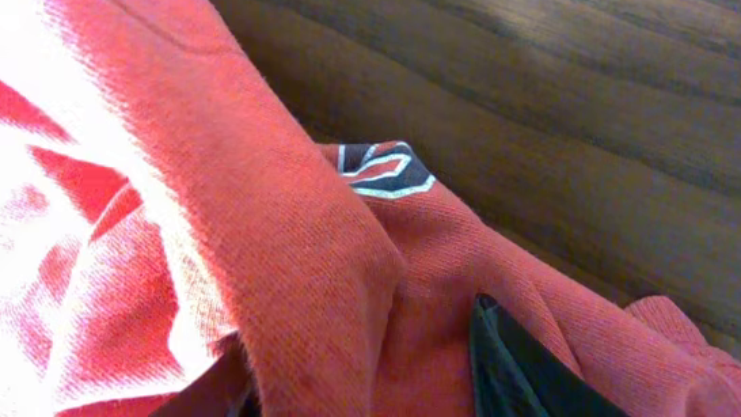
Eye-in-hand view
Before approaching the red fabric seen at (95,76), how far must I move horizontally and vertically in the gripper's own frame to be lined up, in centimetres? 5.4 cm to the left, 5.3 cm up
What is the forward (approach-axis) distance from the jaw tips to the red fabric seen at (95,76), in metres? 0.010 m
